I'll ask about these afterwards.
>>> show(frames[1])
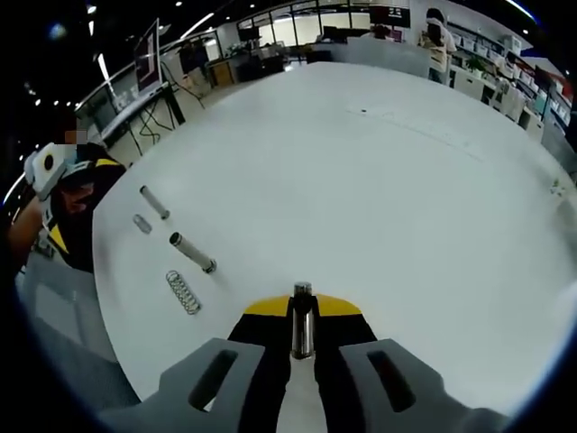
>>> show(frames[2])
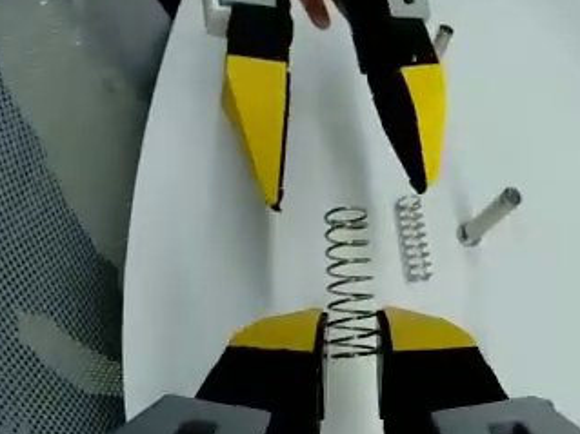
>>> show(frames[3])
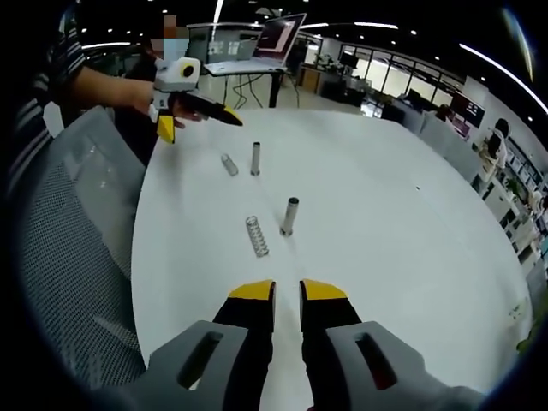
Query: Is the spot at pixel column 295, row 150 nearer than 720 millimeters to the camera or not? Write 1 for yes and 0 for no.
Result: 1
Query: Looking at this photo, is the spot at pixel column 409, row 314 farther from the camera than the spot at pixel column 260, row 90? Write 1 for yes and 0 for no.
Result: 0
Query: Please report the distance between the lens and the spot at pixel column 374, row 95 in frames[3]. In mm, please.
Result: approximately 4111 millimeters
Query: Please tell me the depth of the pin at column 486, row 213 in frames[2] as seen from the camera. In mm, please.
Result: approximately 193 millimeters
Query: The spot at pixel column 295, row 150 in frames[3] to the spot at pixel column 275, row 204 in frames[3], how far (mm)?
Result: approximately 176 millimeters
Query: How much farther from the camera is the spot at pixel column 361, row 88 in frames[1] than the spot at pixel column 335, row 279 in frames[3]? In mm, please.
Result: 250 millimeters
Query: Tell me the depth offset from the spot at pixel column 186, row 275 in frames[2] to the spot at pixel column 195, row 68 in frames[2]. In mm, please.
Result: approximately 62 millimeters
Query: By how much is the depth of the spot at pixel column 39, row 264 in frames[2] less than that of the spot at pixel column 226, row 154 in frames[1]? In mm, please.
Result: 103 millimeters
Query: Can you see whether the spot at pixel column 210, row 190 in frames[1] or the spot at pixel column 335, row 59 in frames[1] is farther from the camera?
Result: the spot at pixel column 335, row 59 in frames[1]
